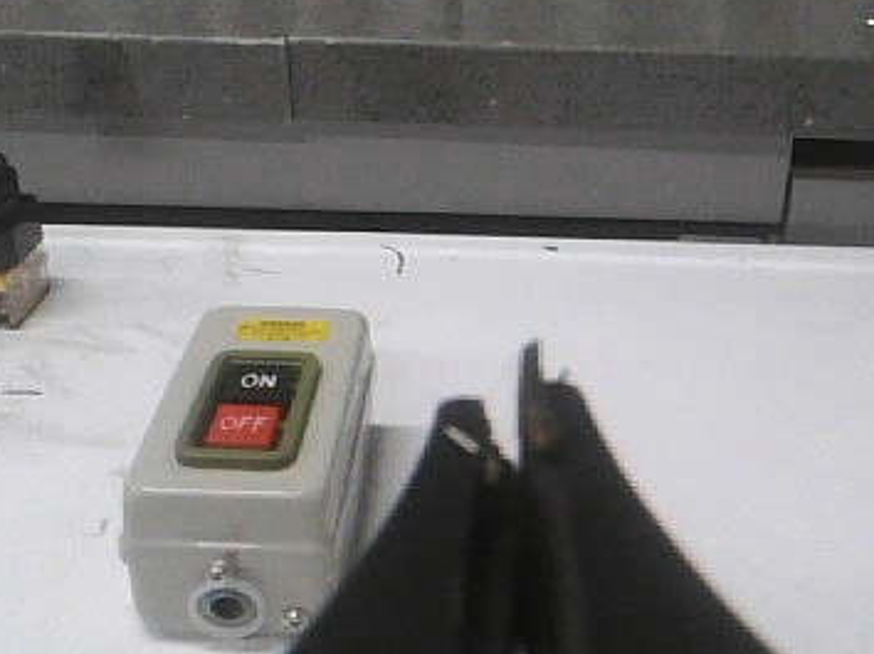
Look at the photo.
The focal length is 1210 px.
### Moving forward 40 centimeters along where it's aimed, does the hand stay short of the grey switch box at column 243, row 480?
No.

### How far do I shift left or right to line up with the grey switch box at column 243, row 480?
7.0 centimeters to the left.

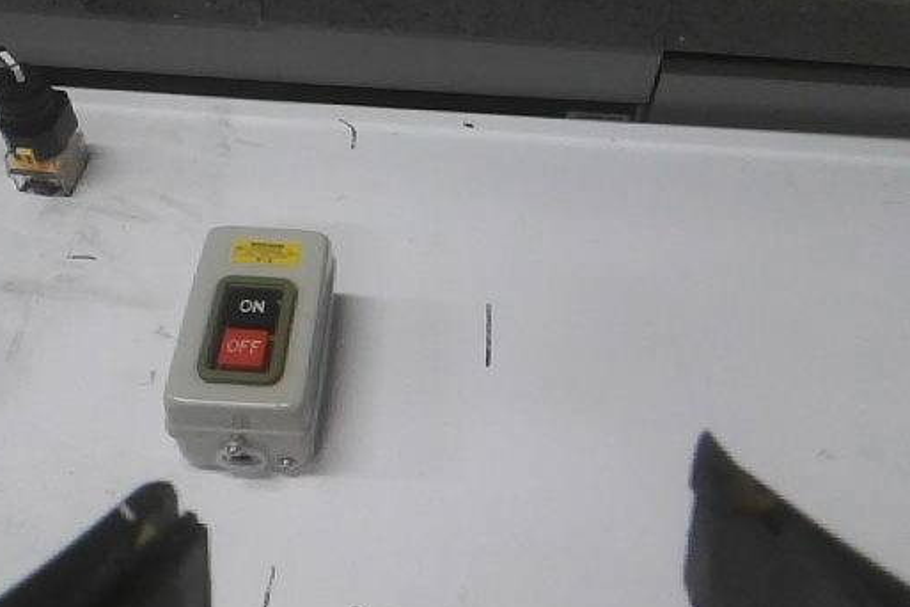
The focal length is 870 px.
### Moving forward 47 centimeters along where it's aimed, does the hand stay short of the grey switch box at column 245, row 386?
No.

### How far do I shift left or right to line up with the grey switch box at column 245, row 386?
7.3 centimeters to the left.

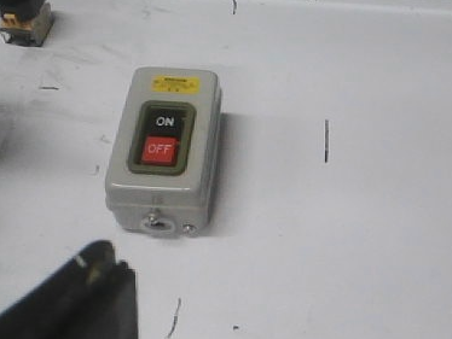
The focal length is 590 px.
### Moving forward 9 centimeters along where it's aimed, does the hand stay short of the grey switch box at column 161, row 169?
Yes.

### How far do I shift left or right to line up with the grey switch box at column 161, row 169?
7.3 centimeters to the left.

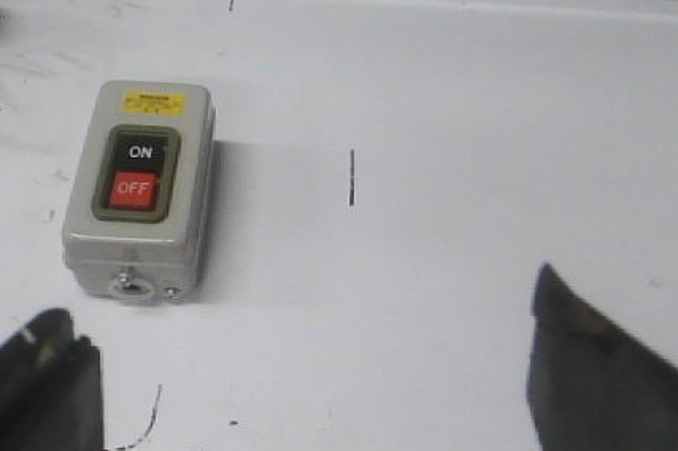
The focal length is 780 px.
### Moving forward 40 centimeters along where it's aimed, does the hand stay short of the grey switch box at column 134, row 227?
No.

### How far do I shift left or right to line up with the grey switch box at column 134, row 227?
7.3 centimeters to the left.

